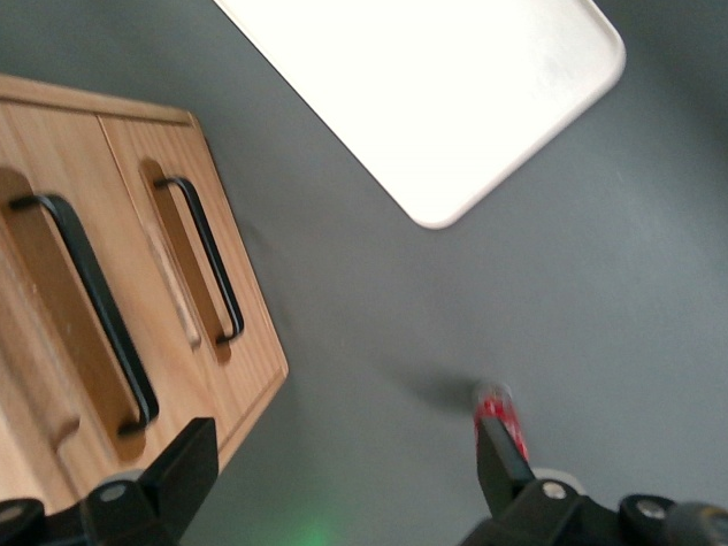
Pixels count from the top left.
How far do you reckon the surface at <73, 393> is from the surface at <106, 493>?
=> Around 0.224 metres, point to point.
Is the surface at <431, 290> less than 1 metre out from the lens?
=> Yes
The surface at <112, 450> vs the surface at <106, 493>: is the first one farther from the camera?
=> Yes
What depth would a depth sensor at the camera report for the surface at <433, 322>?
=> 0.548 metres or so.
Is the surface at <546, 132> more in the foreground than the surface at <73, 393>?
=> No
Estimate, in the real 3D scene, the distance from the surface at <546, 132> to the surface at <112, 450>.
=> I'd say 0.484 metres.
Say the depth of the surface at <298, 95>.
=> That's 0.501 metres.
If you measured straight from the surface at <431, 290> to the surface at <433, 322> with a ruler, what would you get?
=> The distance is about 0.042 metres.
